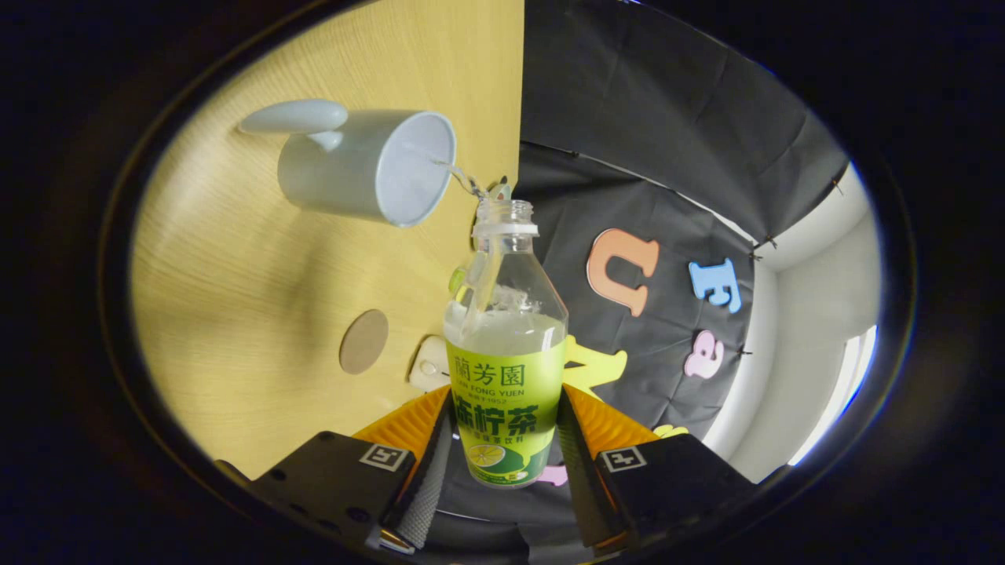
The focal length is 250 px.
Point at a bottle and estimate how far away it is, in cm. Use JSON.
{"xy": [507, 315], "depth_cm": 11.1}
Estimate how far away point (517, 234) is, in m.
0.120
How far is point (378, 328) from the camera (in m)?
0.388
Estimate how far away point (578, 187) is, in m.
0.841
